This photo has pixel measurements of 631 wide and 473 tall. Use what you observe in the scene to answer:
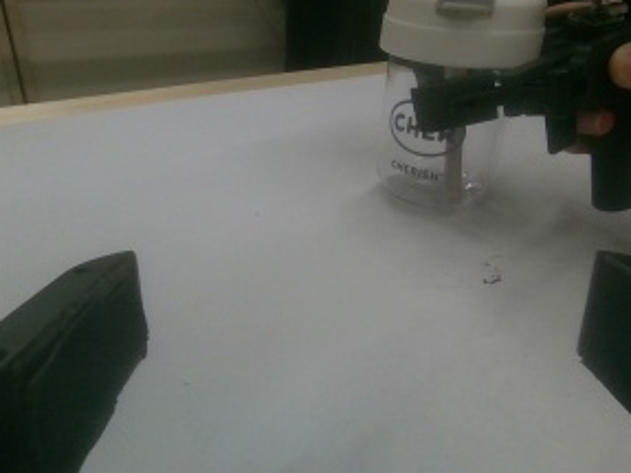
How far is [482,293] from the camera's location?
0.232 metres

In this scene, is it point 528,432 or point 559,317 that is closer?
point 528,432

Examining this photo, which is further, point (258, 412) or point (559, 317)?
point (559, 317)

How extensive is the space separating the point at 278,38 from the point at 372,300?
1786 millimetres

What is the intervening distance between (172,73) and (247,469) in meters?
1.645

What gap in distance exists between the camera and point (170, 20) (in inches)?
58.51

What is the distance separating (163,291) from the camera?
0.206m

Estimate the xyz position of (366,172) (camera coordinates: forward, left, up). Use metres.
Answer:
(0.331, -0.035, 0.044)

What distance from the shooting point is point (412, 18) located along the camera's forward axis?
233 millimetres

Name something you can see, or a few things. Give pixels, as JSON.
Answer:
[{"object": "clear glass jar", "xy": [440, 150]}]

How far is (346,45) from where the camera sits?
4.694 ft

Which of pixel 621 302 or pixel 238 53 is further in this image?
pixel 238 53

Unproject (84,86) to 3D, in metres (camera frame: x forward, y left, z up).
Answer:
(1.404, 0.687, 0.445)

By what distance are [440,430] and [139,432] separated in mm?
100

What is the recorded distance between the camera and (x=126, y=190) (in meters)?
0.273

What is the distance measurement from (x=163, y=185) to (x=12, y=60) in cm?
124.4

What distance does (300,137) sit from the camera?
372 mm

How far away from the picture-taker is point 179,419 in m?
0.156
